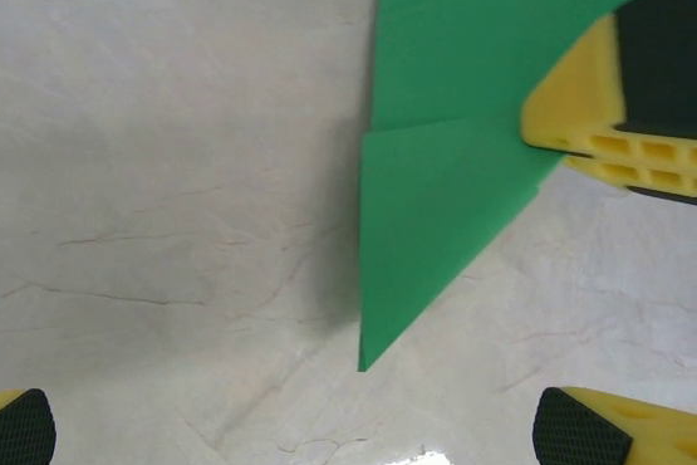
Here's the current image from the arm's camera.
The sideways correction needed to align the end effector with the green paper @ <484, 4> is 8.6 cm to the right.
The green paper @ <484, 4> has a depth from the camera of 21.6 cm.
To line the gripper up with the green paper @ <484, 4> in its own frame, it must move 6.7 cm up.
